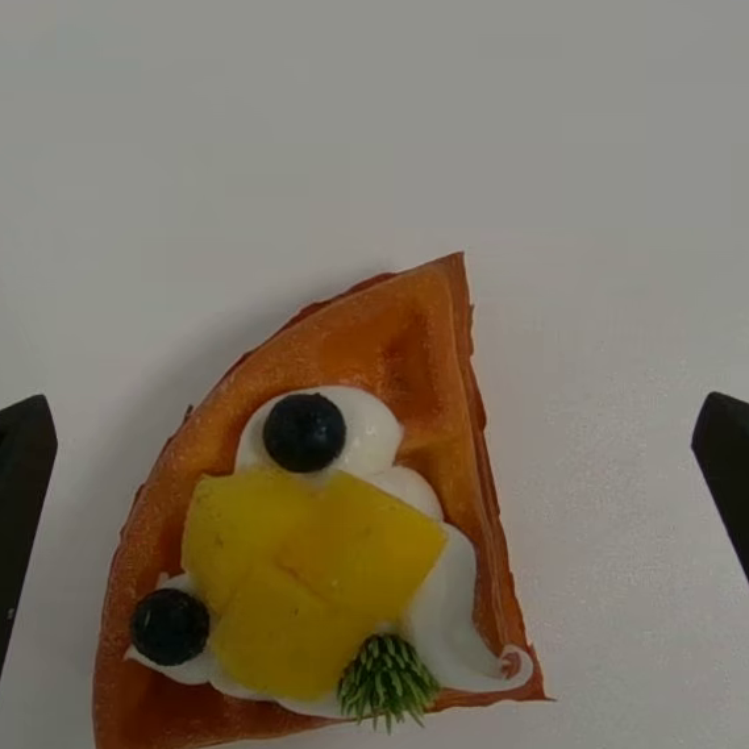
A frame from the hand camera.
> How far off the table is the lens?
~7.3 inches
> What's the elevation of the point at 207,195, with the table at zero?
~0.0 inches
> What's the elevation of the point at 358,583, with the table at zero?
~2.0 inches
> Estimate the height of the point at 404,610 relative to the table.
~1.8 inches
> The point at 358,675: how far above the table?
~1.8 inches
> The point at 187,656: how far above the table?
~1.8 inches
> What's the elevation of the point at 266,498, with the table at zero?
~2.0 inches
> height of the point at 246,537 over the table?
~2.0 inches
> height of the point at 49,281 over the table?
~0.0 inches
